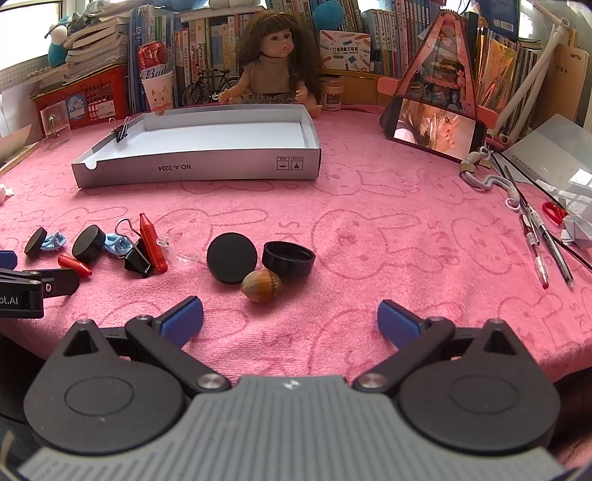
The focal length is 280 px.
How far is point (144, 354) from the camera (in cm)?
6.8
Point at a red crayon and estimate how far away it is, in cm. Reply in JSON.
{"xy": [147, 228], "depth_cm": 17.8}
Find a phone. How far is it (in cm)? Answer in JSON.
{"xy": [440, 131], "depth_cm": 37.2}
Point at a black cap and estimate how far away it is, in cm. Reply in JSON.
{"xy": [231, 258], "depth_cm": 17.4}
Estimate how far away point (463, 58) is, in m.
0.30
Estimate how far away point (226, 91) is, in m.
0.48
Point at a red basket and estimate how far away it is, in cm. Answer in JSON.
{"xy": [95, 99], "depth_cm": 53.9}
